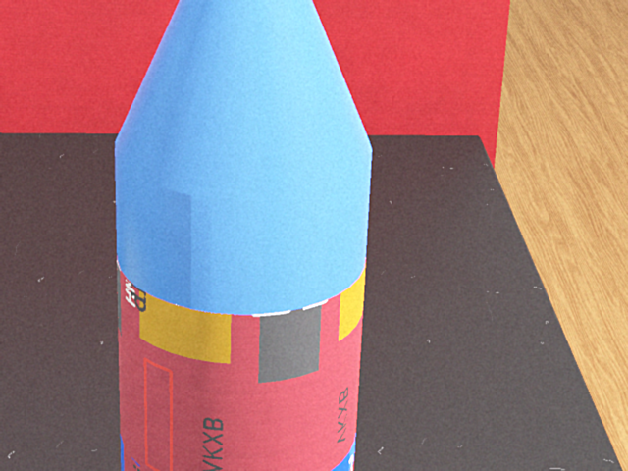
Q1. Tell me which of point (150,257) and point (548,166) is more distant from the lens. Reply in plain English.
A1. I think point (548,166).

Q2. In this image, is point (194,465) over 30 centimetres away from the camera?
A2. Yes.

Q3. For this photo, is point (576,211) or point (272,100) closer to the camera? Reply in plain English.
A3. Point (272,100), by the look of it.

Q4. Along the viewing direction, how far away is point (179,408) (centimeters)? Reply in plain English.
A4. Its depth is about 47.1 centimetres.

